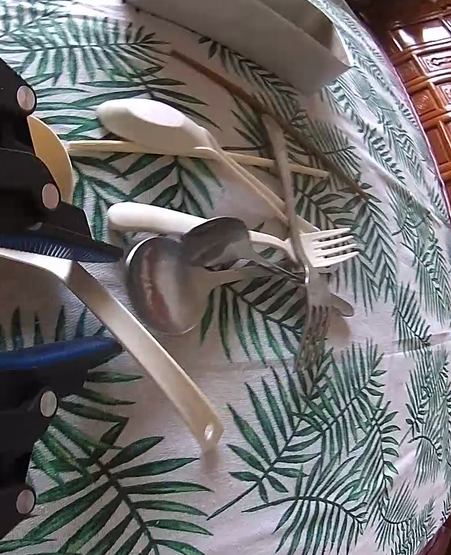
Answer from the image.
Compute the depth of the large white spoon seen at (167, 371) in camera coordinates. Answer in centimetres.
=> 11.7
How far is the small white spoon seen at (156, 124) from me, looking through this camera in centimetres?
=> 14.5
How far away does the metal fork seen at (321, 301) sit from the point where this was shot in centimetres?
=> 20.6
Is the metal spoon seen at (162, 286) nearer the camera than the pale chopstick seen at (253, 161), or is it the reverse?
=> metal spoon
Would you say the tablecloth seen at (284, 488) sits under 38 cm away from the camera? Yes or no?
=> yes
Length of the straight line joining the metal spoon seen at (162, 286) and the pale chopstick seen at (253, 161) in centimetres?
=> 10.9
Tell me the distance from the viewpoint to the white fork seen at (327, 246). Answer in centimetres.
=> 20.5
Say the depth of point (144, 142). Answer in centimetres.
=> 14.9
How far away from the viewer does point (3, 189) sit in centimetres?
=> 5.8
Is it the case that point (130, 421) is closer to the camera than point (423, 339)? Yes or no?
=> yes
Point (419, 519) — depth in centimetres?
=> 27.0
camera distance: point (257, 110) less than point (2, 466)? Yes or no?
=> no
